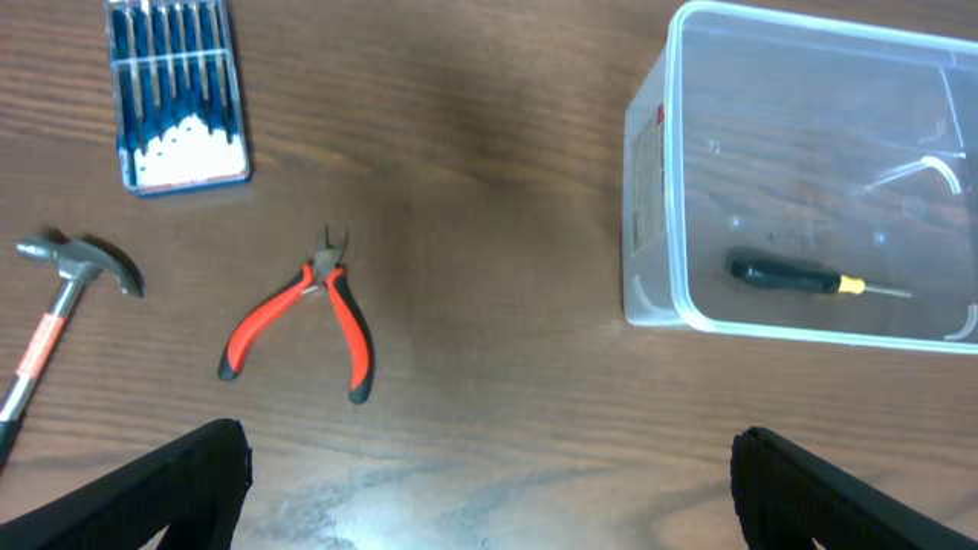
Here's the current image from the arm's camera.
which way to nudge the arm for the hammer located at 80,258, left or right left
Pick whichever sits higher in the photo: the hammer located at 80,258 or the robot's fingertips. the hammer located at 80,258
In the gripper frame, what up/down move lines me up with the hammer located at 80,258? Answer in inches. 1.7 down
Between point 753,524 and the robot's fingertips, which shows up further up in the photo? the robot's fingertips
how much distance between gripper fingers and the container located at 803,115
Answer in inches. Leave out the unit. 15.0
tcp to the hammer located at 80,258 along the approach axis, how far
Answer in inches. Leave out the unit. 7.4
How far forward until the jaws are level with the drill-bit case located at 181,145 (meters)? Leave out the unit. 0.245
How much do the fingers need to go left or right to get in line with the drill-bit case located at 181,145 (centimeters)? 19.8 left
